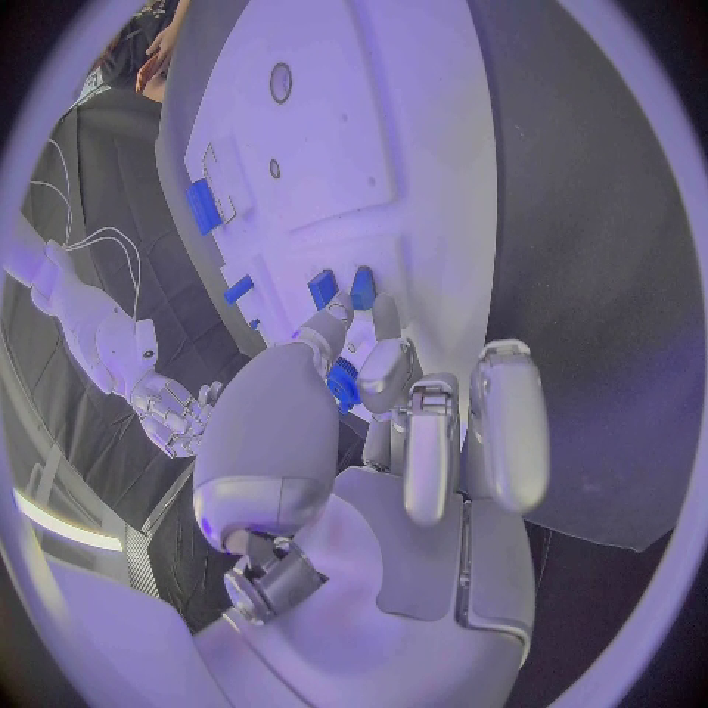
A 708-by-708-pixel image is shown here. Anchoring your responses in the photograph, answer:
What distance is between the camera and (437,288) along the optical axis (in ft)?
0.369

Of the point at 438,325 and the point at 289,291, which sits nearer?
the point at 438,325

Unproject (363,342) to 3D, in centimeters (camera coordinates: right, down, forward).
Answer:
(0.6, -1.0, 18.5)

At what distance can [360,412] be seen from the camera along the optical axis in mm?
288

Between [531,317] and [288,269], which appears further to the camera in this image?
[288,269]

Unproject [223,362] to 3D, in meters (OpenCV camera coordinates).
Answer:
(-0.946, 0.031, 1.230)

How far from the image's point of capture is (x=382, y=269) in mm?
122

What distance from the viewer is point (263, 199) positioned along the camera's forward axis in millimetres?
153

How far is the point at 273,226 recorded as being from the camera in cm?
16.6

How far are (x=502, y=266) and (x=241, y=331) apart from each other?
23.33 inches

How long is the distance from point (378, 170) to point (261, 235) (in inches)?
6.04

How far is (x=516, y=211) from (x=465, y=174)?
0.028 metres

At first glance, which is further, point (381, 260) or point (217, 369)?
point (217, 369)

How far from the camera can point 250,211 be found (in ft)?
0.593

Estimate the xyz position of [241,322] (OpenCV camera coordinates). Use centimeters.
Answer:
(-30.1, -7.1, 46.5)

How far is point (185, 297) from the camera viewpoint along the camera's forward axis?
3.151ft

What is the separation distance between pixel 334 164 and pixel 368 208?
0.030 metres

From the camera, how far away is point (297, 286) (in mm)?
195

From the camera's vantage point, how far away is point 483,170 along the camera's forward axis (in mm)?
63

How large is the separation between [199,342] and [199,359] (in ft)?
0.282

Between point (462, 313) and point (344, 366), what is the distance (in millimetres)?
134

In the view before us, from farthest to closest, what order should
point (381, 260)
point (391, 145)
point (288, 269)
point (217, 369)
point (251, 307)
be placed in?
point (217, 369) → point (251, 307) → point (288, 269) → point (381, 260) → point (391, 145)

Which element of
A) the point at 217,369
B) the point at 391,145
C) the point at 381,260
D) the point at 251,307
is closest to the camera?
the point at 391,145
